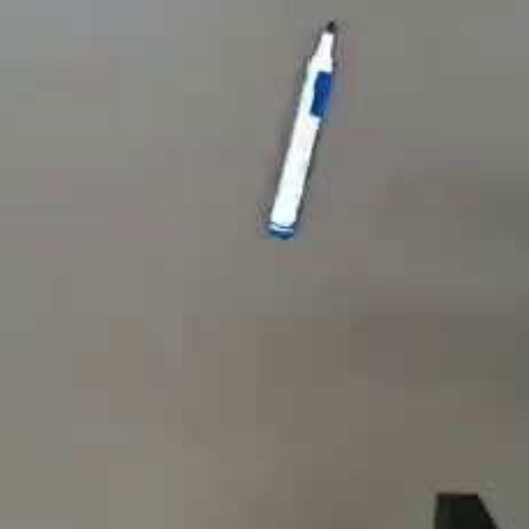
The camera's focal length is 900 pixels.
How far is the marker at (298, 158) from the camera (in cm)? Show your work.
Actual size ≈ 13.5 cm
Edges: (280, 236), (331, 25)
Size in pixels = sqrt((331 - 280)^2 + (236 - 25)^2) = 217 px
Distance = focal length * actual size / size in pixels = 900 * 13.5 / 217 = 56.0 cm
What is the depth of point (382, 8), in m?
0.554
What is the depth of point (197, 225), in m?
0.582
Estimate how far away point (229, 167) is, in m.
0.575
